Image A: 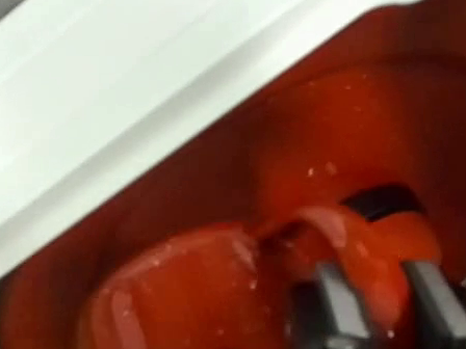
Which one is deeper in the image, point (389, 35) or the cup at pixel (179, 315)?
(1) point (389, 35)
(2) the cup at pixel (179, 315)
1
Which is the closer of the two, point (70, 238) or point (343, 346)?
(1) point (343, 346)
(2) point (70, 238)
1
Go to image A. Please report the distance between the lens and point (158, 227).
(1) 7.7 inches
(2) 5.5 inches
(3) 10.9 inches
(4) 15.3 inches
3
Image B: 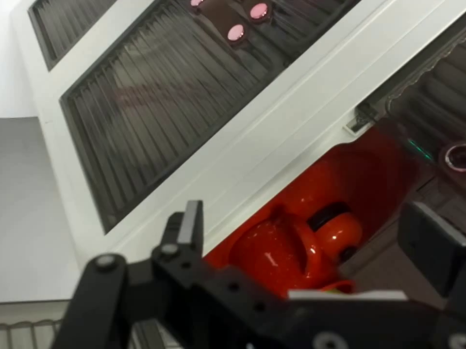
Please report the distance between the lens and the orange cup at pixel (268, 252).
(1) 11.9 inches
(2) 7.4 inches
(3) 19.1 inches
1
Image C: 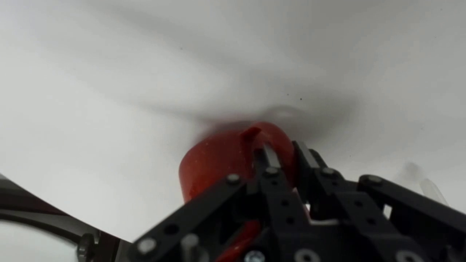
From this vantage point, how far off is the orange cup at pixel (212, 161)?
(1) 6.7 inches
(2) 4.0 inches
1
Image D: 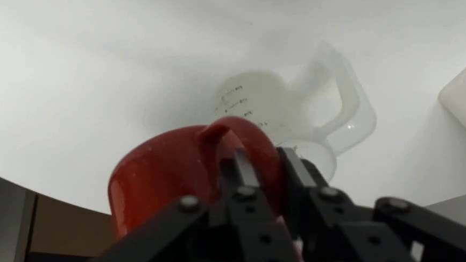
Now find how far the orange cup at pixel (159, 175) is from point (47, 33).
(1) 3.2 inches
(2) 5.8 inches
2
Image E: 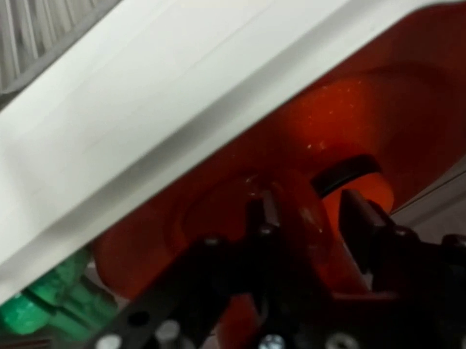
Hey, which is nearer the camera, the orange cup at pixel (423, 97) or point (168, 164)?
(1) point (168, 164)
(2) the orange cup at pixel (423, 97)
1
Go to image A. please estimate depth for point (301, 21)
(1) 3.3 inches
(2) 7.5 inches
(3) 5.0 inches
2
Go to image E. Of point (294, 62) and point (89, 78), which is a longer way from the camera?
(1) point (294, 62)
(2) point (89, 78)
2
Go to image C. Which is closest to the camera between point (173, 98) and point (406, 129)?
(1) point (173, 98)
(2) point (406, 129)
1
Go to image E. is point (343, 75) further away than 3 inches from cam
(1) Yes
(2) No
1
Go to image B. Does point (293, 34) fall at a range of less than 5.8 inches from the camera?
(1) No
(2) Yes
1
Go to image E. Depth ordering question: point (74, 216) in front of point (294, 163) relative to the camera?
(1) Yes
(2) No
1
